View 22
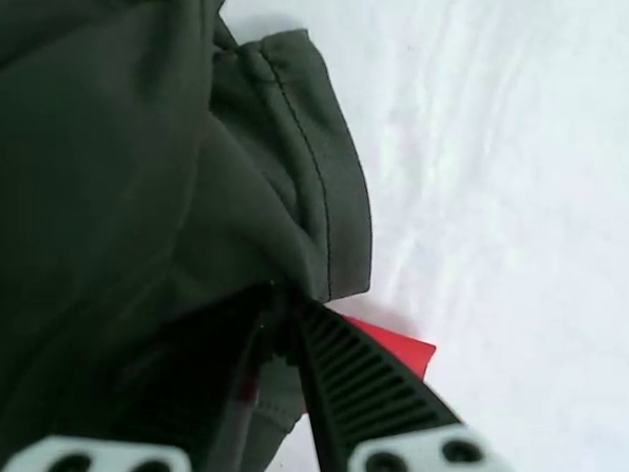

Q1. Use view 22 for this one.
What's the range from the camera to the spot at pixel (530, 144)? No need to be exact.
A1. 15cm

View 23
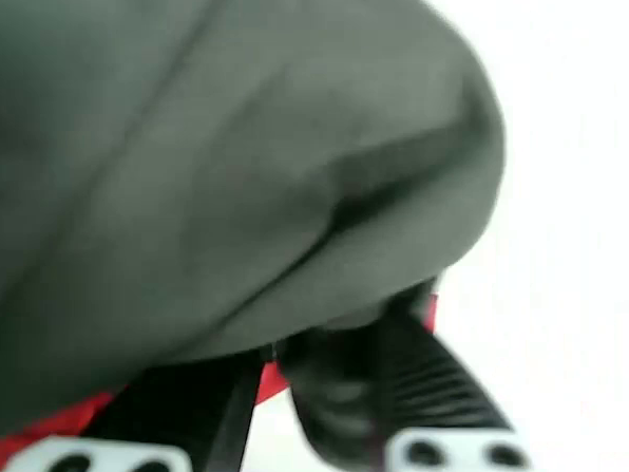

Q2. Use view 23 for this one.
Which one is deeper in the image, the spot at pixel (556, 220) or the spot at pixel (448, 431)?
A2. the spot at pixel (556, 220)

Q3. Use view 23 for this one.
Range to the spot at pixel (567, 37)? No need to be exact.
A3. 12cm

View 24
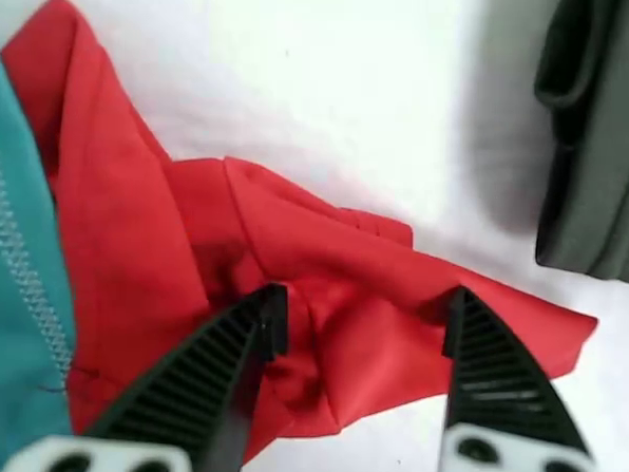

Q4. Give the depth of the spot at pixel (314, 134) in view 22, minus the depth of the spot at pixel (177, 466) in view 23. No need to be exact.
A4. 6cm

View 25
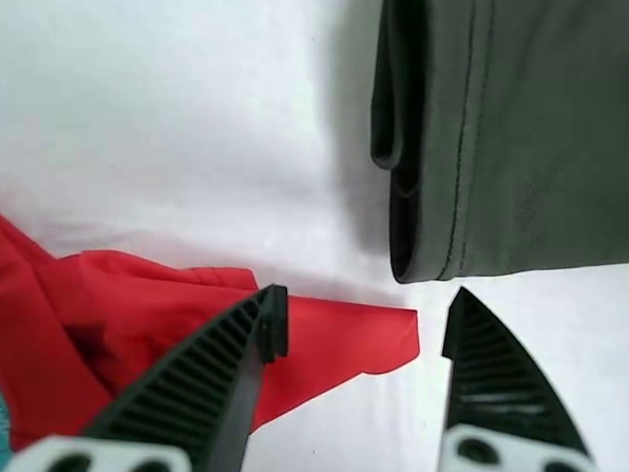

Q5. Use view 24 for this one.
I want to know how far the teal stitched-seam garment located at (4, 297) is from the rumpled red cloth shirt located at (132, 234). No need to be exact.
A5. 4cm

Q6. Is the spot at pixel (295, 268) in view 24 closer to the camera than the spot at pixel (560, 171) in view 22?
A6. yes

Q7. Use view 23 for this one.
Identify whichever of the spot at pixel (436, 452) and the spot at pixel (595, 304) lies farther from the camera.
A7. the spot at pixel (595, 304)

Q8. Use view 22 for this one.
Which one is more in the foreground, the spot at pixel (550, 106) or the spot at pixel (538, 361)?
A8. the spot at pixel (550, 106)

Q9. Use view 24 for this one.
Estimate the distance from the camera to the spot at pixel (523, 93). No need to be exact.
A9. 13cm

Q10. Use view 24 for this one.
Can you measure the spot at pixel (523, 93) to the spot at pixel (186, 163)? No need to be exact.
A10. 9cm

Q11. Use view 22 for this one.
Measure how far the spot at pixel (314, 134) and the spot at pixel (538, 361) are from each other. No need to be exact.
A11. 12cm

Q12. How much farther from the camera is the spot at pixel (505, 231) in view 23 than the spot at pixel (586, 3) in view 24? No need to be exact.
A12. 3cm

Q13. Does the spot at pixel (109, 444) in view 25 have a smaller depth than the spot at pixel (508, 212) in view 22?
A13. yes

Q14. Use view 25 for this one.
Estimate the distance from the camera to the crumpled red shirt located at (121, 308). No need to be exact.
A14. 15cm

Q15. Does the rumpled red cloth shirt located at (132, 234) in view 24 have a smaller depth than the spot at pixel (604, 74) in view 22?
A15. yes

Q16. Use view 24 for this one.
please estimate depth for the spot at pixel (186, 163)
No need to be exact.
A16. 12cm

